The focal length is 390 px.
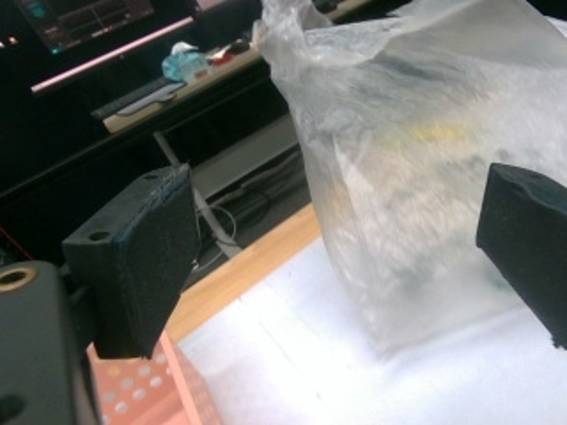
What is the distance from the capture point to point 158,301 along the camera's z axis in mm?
85

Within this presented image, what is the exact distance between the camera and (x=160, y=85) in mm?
1296

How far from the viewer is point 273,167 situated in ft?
6.718

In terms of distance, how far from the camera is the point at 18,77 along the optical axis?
1.286 m

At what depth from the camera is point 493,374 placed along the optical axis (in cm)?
23.3

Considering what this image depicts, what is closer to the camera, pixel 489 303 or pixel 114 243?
pixel 114 243

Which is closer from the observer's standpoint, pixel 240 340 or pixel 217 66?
pixel 240 340

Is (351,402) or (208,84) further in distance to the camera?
(208,84)

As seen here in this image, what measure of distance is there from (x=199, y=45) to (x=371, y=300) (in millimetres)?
1500

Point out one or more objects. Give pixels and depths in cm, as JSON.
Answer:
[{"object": "bag", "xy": [465, 160], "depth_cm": 22.7}]

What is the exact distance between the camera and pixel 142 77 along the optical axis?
4.887 feet

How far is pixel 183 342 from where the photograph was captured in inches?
14.90

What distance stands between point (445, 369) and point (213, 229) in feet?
4.960

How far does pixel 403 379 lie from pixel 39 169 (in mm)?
1763

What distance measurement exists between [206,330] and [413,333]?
20.1 centimetres

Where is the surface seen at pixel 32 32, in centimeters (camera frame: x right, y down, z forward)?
(-77.5, -56.0, 126.9)

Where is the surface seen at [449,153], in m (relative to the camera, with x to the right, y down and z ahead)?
(0.101, -0.036, 0.226)

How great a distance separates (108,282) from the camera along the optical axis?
7.3 cm
